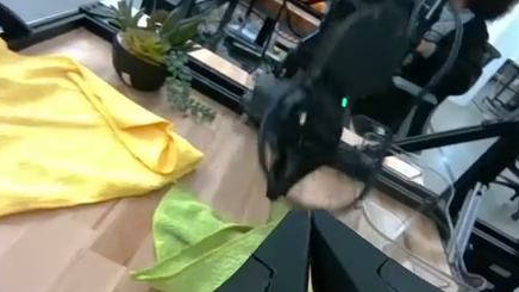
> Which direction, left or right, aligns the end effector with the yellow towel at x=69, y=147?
Left.
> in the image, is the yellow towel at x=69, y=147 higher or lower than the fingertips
Higher.
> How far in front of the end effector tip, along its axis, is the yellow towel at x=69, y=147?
About 30.8 cm.
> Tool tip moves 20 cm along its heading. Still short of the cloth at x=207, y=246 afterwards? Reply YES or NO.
YES.
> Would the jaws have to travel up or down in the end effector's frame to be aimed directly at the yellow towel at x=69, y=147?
Down.
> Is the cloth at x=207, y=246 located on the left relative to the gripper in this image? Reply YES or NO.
YES.
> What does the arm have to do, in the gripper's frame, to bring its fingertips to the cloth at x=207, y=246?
Left by 8.3 cm, down by 15.6 cm and forward by 23.6 cm.
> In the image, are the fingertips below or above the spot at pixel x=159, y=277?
Above.
